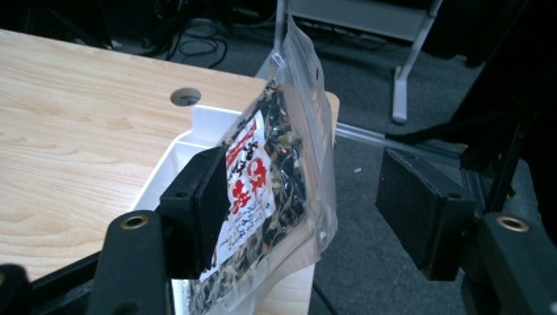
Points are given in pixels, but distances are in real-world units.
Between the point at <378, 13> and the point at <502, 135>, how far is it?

783 mm.

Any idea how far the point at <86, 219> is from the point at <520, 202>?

1448 mm.

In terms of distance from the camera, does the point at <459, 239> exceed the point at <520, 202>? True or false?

False.

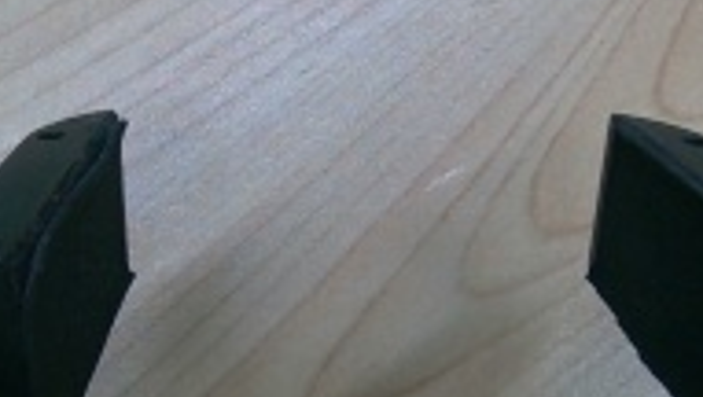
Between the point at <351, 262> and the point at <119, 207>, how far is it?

41 mm.

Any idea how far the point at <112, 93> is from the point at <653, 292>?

85 mm.

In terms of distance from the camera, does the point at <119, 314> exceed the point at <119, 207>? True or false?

True.

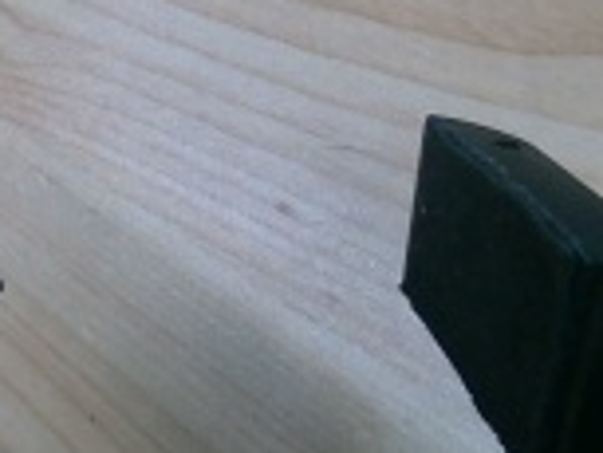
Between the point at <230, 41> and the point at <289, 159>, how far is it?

28 mm.

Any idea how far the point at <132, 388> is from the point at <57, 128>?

50 mm.

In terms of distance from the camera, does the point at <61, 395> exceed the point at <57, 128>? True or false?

False.

